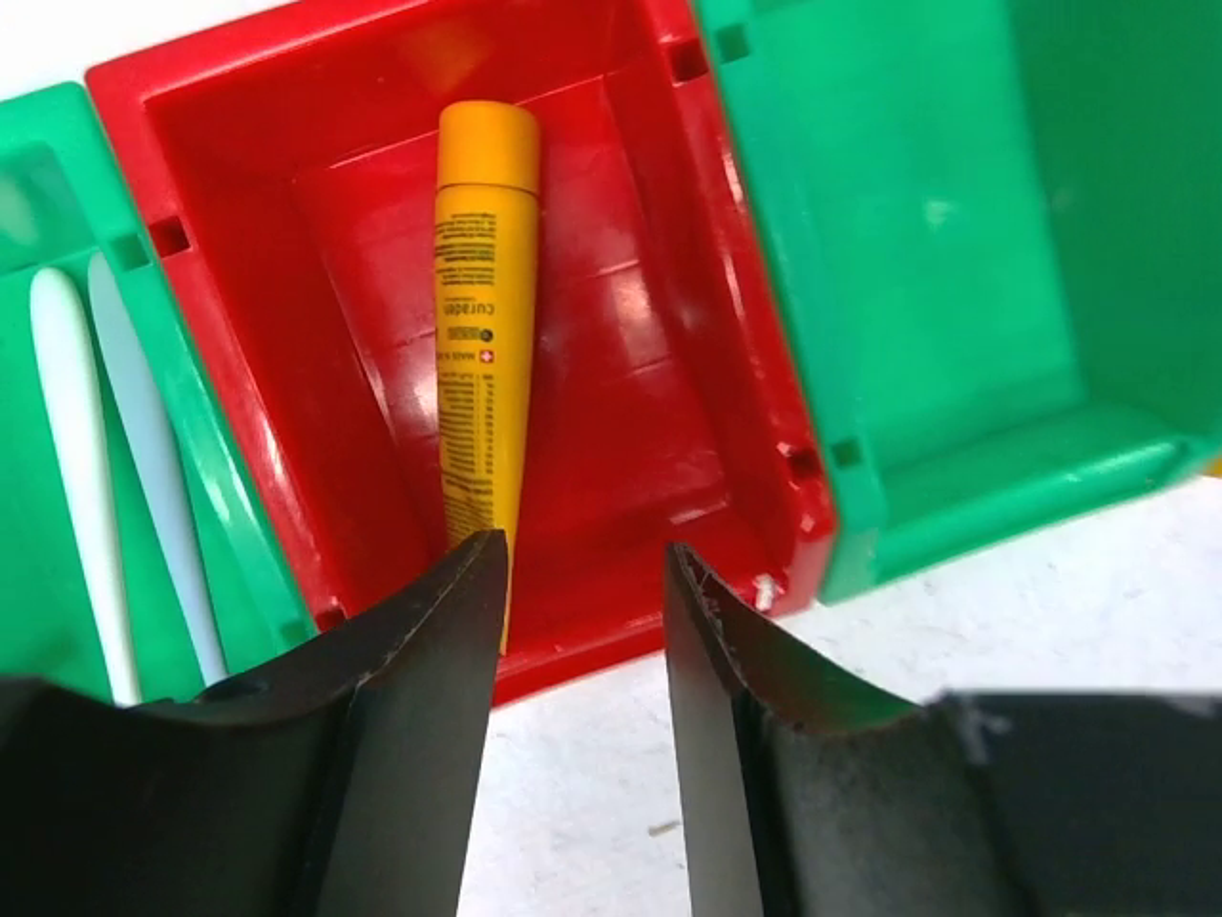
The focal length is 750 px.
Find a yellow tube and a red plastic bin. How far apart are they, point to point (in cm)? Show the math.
Yellow tube: pixel (485, 253), depth: about 19.9 cm
Red plastic bin: pixel (273, 134), depth: about 18.1 cm
Difference in the image plane: about 5.4 cm
Depth difference = 19.9 - 18.1 = 1.8 cm
Total distance = sqrt(difference in the image plane^2 + depth difference^2) = sqrt(5.4^2 + 1.8^2) = 5.7 cm
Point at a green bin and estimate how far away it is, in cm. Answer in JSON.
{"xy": [986, 176], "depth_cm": 22.9}
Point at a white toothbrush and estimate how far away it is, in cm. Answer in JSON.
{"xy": [58, 314], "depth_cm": 21.5}
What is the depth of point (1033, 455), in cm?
22.1
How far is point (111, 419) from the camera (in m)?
0.225
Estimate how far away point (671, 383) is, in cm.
23.5
